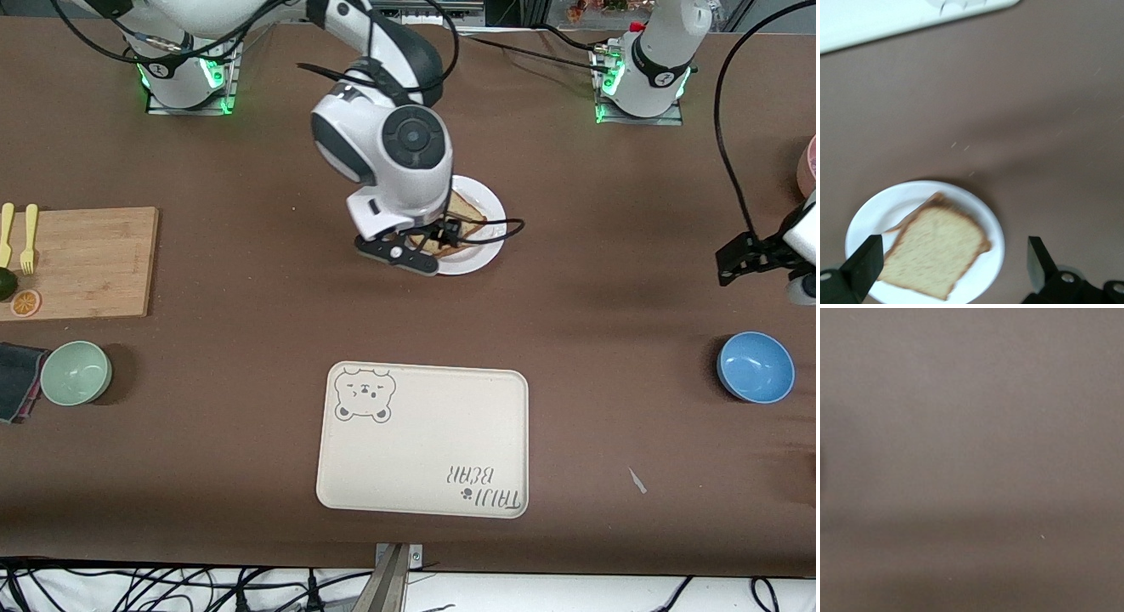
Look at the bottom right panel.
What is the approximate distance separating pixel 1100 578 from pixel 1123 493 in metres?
0.09

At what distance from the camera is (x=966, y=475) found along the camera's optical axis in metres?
0.50

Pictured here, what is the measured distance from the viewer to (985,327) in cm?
49.3

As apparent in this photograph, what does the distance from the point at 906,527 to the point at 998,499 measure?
0.312 feet

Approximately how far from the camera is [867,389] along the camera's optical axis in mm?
491

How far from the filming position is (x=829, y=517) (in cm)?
49.7

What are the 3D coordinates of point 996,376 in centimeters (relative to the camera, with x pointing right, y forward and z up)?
(2.3, 49.6, 8.1)

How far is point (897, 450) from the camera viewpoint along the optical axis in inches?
19.53

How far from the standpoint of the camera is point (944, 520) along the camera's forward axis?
0.50 meters

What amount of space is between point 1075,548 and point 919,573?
15.7cm

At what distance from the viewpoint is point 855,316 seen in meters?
0.49

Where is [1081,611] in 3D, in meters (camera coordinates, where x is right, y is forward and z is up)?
(0.109, 0.514, -0.152)

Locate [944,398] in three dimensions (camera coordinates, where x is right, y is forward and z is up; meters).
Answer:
(-0.028, 0.495, 0.060)

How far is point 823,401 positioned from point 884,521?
0.13 meters

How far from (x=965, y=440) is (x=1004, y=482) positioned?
0.06 metres

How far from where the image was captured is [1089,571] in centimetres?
51.2

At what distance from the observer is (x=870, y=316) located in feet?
1.60

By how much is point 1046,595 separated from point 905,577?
0.467 feet
